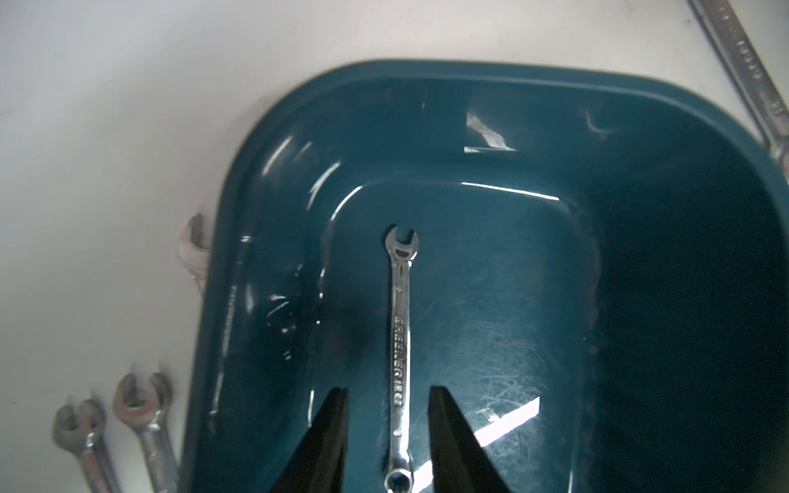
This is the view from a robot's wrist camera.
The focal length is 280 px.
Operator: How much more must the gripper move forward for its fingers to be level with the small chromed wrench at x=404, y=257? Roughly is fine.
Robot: about 6 centimetres
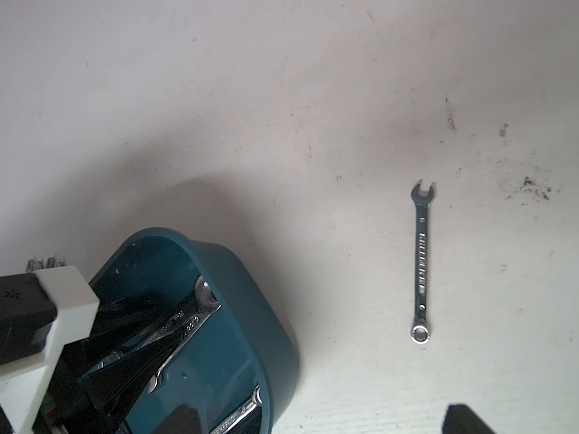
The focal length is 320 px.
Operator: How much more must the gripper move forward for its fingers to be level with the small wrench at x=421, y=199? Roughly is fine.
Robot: about 14 centimetres
